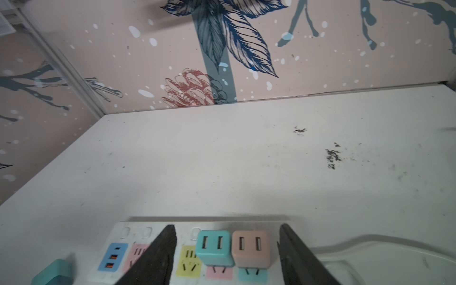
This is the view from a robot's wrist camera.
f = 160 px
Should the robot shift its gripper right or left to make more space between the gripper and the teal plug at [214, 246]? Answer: right
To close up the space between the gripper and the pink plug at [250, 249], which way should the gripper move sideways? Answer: right
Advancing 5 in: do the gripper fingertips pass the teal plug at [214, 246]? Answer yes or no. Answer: Yes
